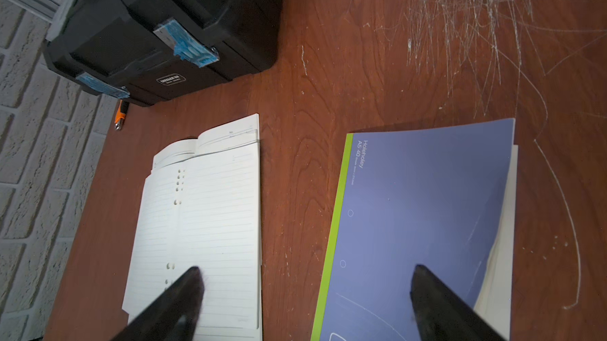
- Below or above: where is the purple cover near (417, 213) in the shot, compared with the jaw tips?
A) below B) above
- B)
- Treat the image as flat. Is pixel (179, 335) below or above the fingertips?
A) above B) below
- B)
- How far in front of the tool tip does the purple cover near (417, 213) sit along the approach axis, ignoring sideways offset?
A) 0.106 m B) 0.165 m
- A)
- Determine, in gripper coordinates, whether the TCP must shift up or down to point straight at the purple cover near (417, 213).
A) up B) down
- B)
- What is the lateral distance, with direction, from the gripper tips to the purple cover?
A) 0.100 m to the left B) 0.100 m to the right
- B)
